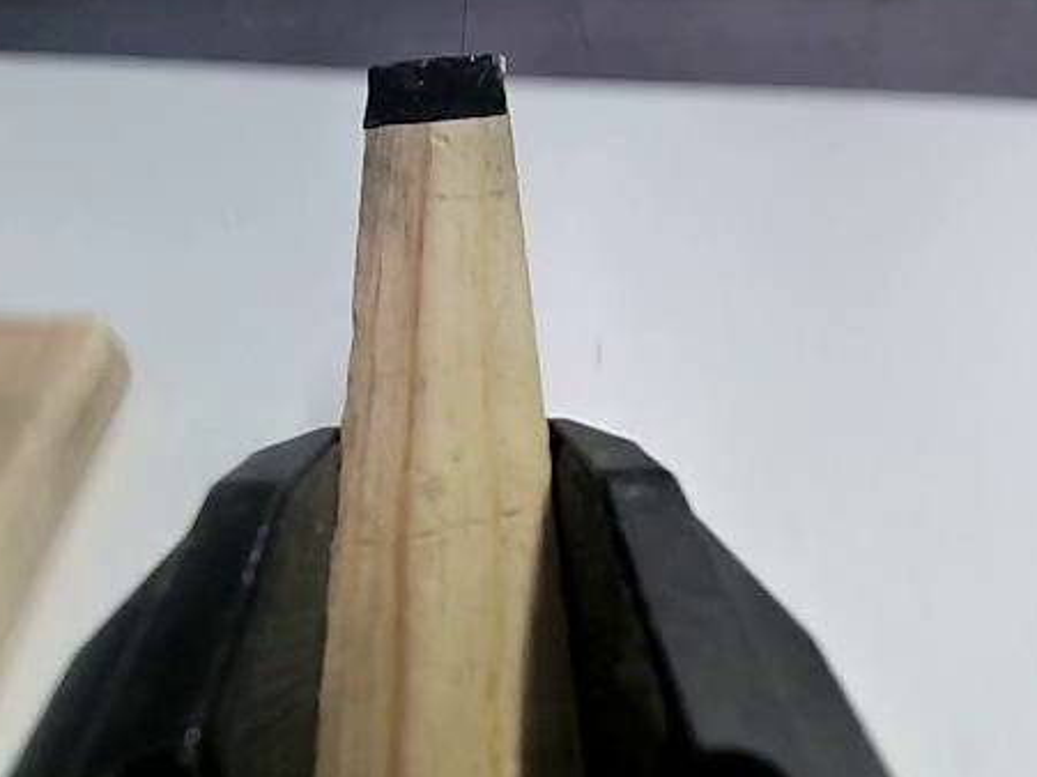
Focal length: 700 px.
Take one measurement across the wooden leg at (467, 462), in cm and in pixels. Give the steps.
Actual size ≈ 2.6 cm
Edges: (340, 453), (549, 469)
Apparent size = sqrt((549 - 340)^2 + (469 - 453)^2) = 210 px
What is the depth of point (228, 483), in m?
0.075
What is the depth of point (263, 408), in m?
0.176
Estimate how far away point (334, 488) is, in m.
0.084
